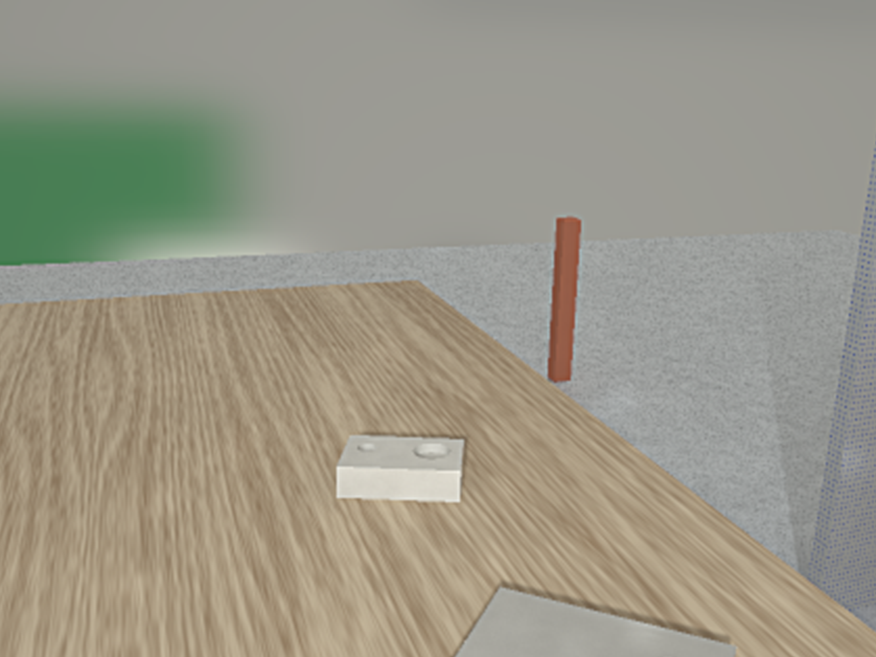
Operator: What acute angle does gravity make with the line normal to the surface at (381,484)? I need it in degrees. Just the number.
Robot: 90
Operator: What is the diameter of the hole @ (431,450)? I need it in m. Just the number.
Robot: 0.03
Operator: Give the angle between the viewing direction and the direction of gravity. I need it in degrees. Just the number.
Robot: 73
